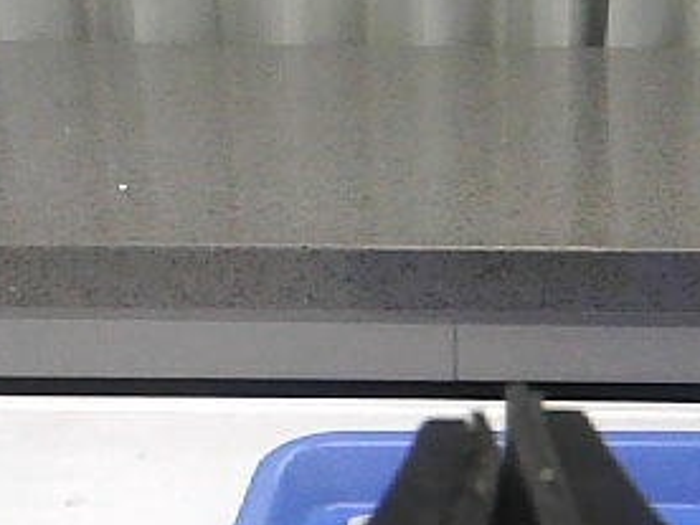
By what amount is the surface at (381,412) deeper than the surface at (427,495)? 629 millimetres
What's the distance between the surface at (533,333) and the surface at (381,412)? 100 millimetres
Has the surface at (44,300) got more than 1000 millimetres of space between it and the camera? no
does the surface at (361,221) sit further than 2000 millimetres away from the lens no
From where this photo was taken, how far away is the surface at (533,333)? 728 millimetres
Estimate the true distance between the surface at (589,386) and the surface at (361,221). 170 millimetres
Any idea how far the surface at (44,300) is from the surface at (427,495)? 681 millimetres
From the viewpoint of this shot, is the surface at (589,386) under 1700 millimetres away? yes
